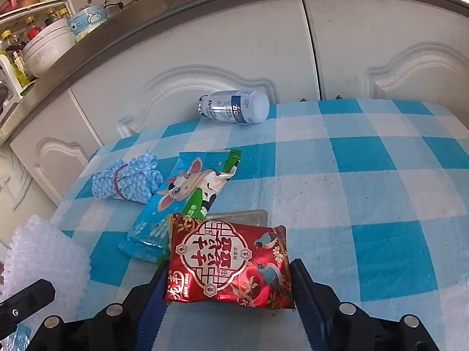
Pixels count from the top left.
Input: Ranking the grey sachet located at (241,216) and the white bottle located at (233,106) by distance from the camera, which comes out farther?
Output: white bottle
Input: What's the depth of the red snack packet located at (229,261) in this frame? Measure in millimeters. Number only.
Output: 110
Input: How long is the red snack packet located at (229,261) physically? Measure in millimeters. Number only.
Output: 61
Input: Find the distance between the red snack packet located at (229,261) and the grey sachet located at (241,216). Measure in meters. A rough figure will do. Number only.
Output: 0.07
